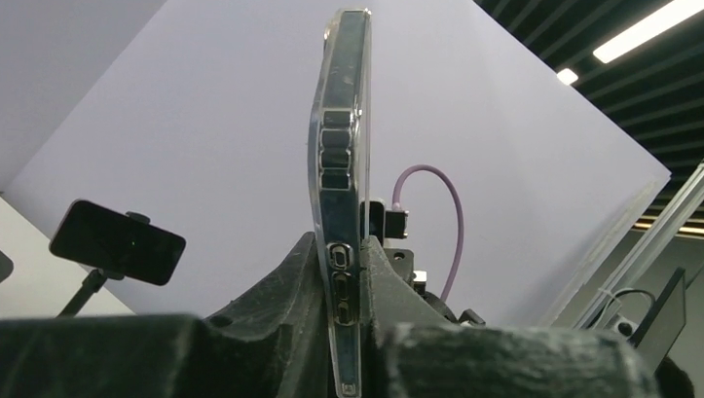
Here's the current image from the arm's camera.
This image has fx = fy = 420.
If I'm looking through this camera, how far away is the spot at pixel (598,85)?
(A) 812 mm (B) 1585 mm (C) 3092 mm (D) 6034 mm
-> (C)
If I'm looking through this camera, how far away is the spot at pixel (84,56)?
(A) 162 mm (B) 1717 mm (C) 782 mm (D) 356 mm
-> (C)
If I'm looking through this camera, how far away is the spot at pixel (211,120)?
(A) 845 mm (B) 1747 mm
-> (A)
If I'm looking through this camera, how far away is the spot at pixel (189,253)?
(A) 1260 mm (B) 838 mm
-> (B)
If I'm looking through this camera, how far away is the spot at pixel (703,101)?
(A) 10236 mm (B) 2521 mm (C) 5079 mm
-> (B)
